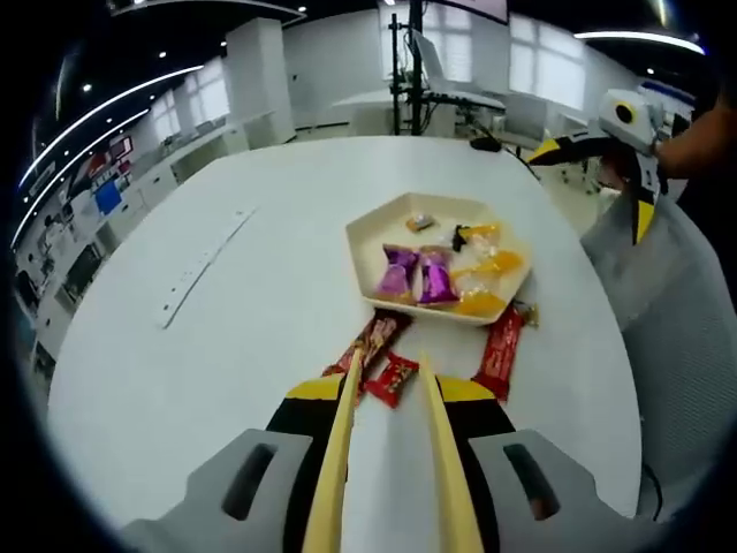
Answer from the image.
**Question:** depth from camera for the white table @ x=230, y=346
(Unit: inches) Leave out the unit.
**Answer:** 8.3

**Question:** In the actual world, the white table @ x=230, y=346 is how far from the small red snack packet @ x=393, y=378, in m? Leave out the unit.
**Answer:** 0.173

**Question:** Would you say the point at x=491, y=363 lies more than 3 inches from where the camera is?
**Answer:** yes

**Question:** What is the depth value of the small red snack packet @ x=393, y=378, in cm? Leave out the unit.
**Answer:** 17.9

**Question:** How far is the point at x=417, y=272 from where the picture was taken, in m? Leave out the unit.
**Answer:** 0.260

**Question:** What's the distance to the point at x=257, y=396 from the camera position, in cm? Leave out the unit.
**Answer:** 17.6

